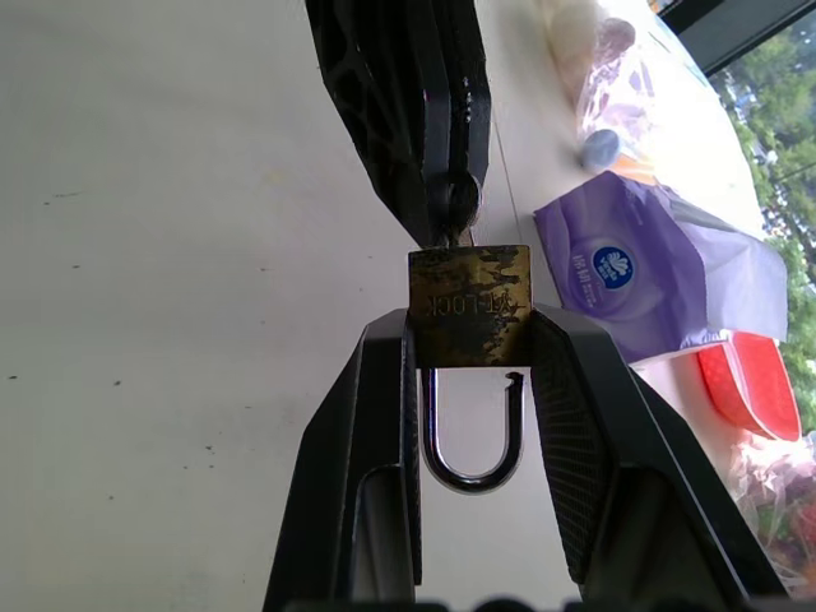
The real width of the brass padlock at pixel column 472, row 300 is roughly 2.3 centimetres.
